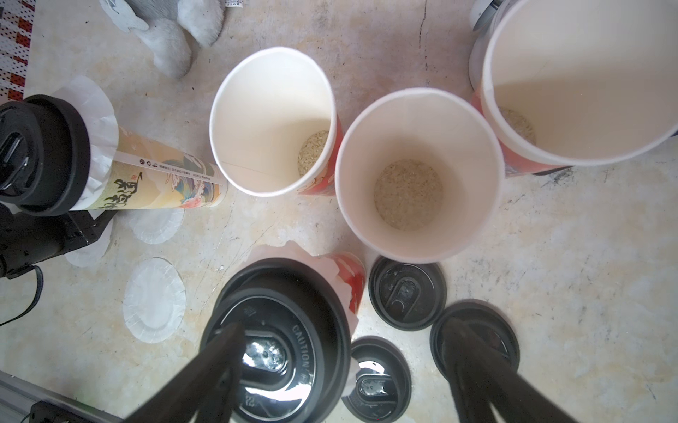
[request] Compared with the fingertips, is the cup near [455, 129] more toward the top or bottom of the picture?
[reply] top
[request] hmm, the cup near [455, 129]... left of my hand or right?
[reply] right
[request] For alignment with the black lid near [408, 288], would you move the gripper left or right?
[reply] right
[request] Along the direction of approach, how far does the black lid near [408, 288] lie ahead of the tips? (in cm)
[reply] 14 cm
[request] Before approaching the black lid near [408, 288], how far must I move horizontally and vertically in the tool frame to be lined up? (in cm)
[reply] 7 cm right and 11 cm down
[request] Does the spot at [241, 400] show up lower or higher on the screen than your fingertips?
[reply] lower
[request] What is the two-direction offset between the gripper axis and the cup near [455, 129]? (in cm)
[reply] 6 cm right and 6 cm up
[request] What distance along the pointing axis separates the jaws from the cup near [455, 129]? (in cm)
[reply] 8 cm
